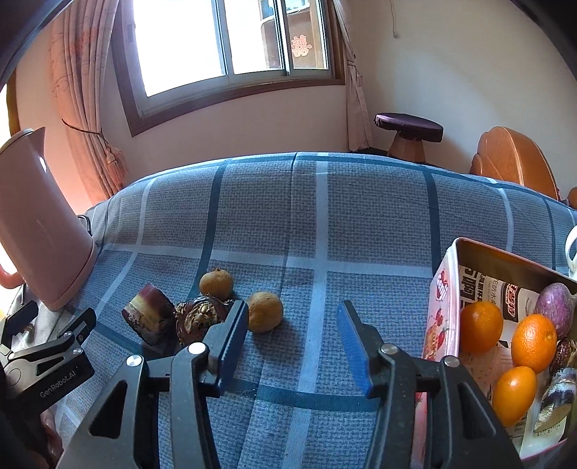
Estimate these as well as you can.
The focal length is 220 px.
Operator: Identify the one closer to the camera: the dark brown chestnut-like fruit at <197, 319> or the stool at <408, 135>. Answer in a sentence.
Robot: Of the dark brown chestnut-like fruit at <197, 319> and the stool at <408, 135>, the one in front from the camera's view is the dark brown chestnut-like fruit.
Operator: Which is at less depth: the pink tin box at <444, 289> or the point at <282, 80>? Answer in a sentence.
Robot: Of the pink tin box at <444, 289> and the point at <282, 80>, nearest the camera position is the pink tin box at <444, 289>.
Operator: is the point at <196, 368> closer than 6 in to the camera
Return a boolean.
Robot: True
Operator: Give the depth of the point at <344, 107> relative to the camera. Answer in a sentence.
Robot: The distance between the lens and the point at <344, 107> is 69.6 in.
Operator: Is the point at <348, 111> nearer than 50 in to the camera or not? Return a boolean.
Robot: False
